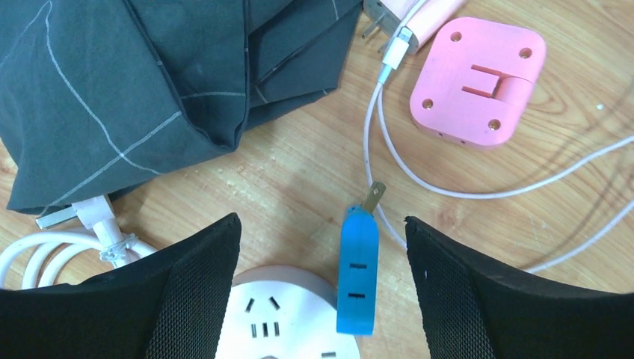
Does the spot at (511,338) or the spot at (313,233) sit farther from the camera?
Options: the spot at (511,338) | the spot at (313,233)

the spot at (313,233)

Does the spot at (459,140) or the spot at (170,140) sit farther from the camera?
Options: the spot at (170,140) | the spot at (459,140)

the spot at (459,140)

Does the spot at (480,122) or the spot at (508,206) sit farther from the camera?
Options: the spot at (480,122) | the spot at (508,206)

the spot at (508,206)

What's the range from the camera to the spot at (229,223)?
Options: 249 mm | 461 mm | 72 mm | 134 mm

134 mm

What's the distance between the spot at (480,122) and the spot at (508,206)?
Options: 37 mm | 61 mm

61 mm

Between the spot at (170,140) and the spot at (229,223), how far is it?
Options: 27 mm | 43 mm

43 mm

